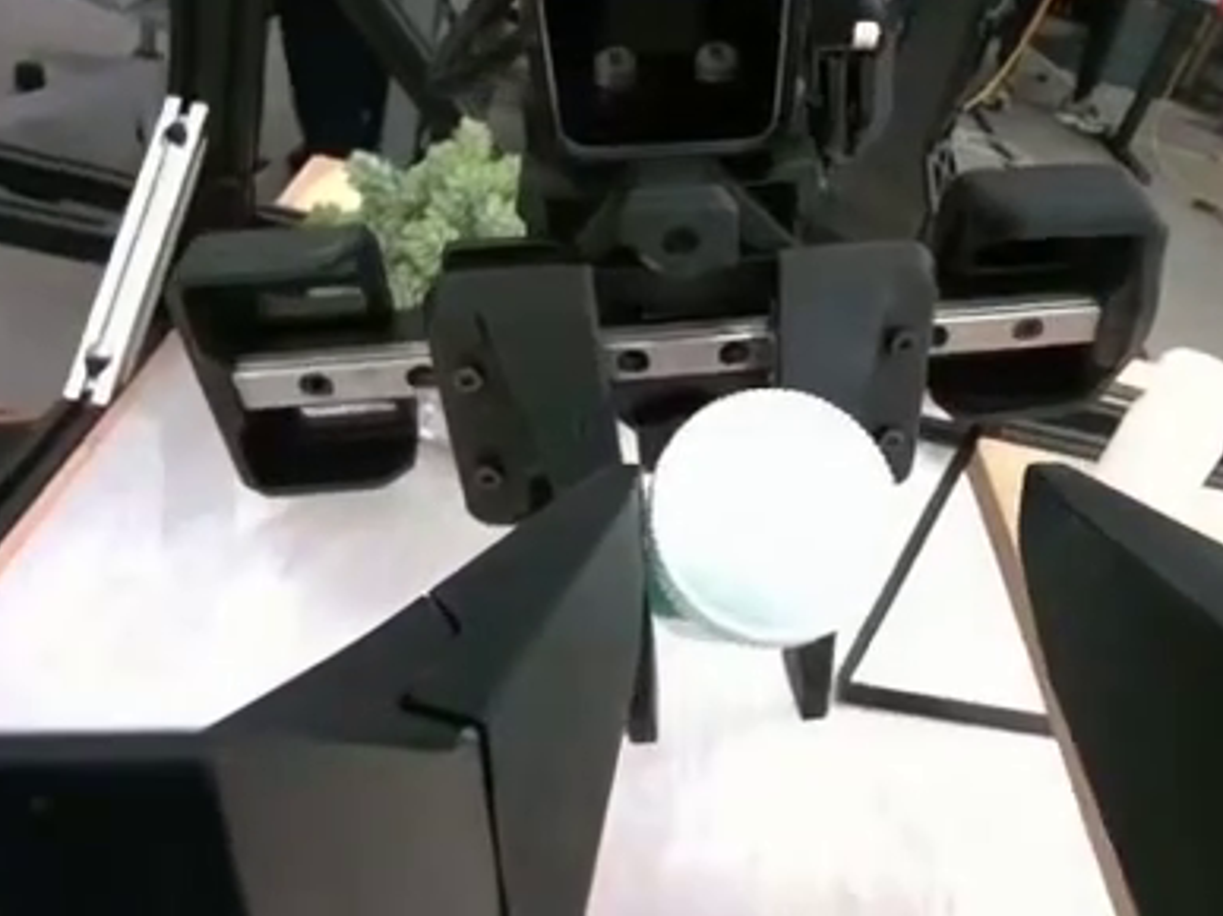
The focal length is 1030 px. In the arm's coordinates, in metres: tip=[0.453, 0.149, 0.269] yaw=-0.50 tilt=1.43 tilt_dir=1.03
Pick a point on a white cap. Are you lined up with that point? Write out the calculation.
White cap: pixel (766, 516)
Where the gripper would land, going straight down: (861, 518)
Gap right in the picture ≈ -0.011 m
Gap up in the picture ≈ -0.004 m
Picture right, in the arm's axes = (cos(yaw), sin(yaw)) = (cos(-0.50), sin(-0.50)) = (0.878, -0.479)
Picture up, in the arm's axes = (-sin(yaw), cos(yaw)) = (0.479, 0.878)
Move = gap right × picture right + gap up × picture up = -0.011 × (0.878, -0.479) + (-0.004) × (0.479, 0.878) = (-0.012, 0.002) m
Target = tip + move = (0.453, 0.149) + (-0.012, 0.002) = (0.441, 0.151) m
Length of the move = √((-0.012)² + 0.002²) = 0.012 m
Lined up (within 0.02 m)? 0.012 < 0.02, so yes
